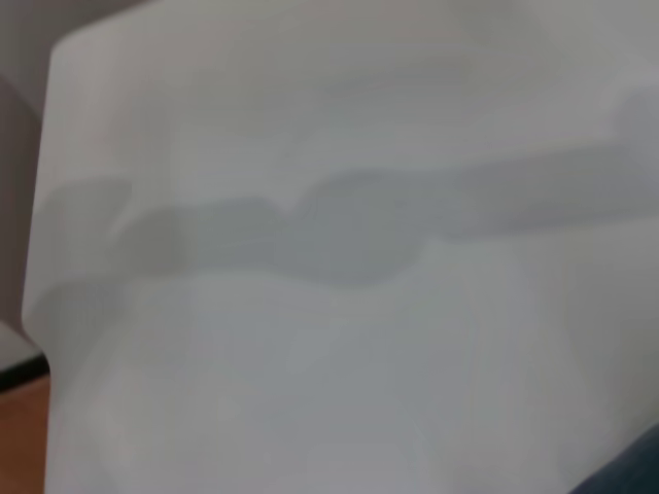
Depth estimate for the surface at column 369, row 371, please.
31.2 centimetres.
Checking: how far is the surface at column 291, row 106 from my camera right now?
47.7 centimetres.
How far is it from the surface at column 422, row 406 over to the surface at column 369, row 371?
3.4 centimetres.
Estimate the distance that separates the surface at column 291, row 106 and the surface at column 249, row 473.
28.2 centimetres.
